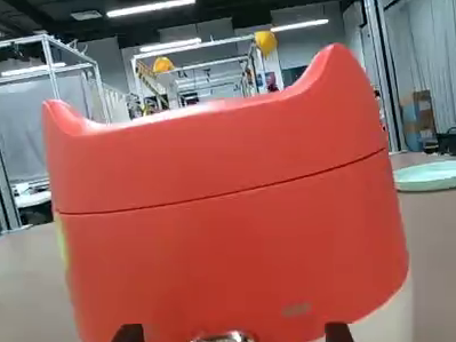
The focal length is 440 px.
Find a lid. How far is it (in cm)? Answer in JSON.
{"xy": [229, 145], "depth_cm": 15.9}
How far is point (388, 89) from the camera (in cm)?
131.6
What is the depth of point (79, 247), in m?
0.186
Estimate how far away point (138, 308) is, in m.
0.174
